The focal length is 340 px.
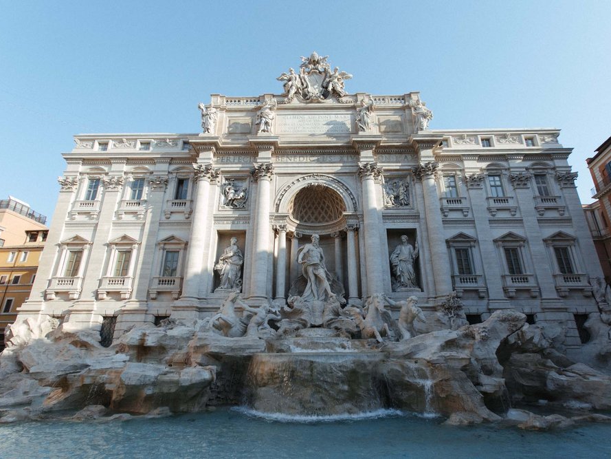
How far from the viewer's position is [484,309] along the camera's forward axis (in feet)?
56.0

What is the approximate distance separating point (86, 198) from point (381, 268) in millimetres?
18031

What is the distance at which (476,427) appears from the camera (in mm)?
7531

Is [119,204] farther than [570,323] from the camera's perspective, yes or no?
Yes

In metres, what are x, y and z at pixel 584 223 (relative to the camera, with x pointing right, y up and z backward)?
(15.64, 0.31, -18.38)

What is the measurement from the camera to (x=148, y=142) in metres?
22.0

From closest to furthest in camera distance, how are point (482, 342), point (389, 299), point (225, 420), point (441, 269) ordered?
1. point (225, 420)
2. point (482, 342)
3. point (389, 299)
4. point (441, 269)

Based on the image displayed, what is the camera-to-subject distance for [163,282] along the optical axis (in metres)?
18.4

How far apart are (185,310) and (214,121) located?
37.7 ft

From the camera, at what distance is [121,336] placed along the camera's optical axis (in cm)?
1701

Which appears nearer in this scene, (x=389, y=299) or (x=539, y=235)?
(x=389, y=299)

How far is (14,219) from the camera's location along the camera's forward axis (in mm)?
30612

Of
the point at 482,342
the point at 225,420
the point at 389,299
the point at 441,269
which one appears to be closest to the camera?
the point at 225,420

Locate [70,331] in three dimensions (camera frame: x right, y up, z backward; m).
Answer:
(-11.40, -4.94, -16.74)

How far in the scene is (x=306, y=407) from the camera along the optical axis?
8715 mm

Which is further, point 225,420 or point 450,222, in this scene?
point 450,222

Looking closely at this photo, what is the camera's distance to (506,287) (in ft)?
57.1

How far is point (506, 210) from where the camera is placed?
19256 mm

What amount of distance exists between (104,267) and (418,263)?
17.3 metres

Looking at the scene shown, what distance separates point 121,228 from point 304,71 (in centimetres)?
1506

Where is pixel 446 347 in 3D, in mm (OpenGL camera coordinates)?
(4414, -3698, -10402)

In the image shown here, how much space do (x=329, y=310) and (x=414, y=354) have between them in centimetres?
527

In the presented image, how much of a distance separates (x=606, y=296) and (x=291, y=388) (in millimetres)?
17094
